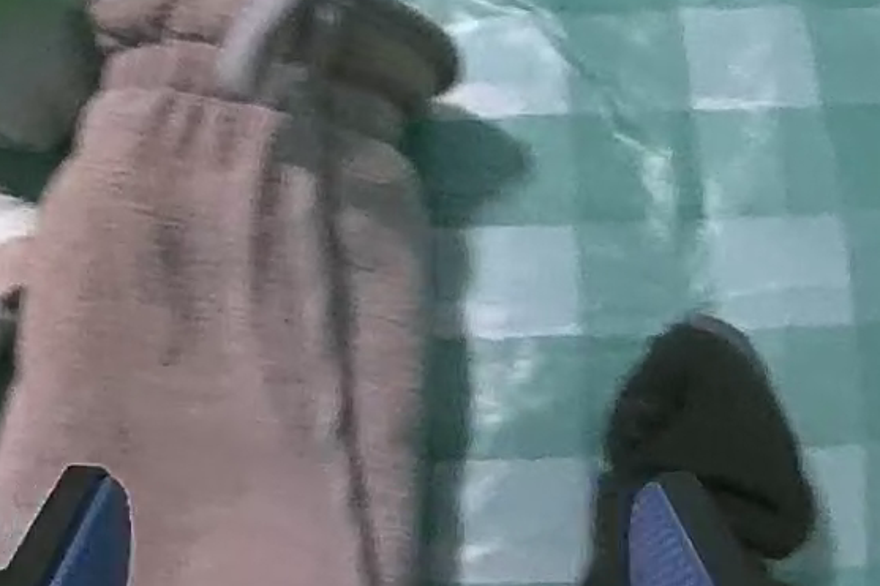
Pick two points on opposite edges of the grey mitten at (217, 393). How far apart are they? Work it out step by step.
Actual span: about 9.4 cm
Edge pixels: (13, 370), (426, 418)
Span in the image = sqrt((426 - 13)^2 + (418 - 370)^2) = 416 px
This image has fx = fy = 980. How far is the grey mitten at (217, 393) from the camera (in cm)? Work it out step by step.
Depth = focal length * actual span / span in the image = 980 * 9.4 / 416 = 22.1 cm
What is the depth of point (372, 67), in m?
0.21
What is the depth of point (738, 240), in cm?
23.3
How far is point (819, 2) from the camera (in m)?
0.24
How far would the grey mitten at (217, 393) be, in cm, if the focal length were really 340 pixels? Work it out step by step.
Depth = focal length * actual span / span in the image = 340 * 9.4 / 416 = 7.7 cm
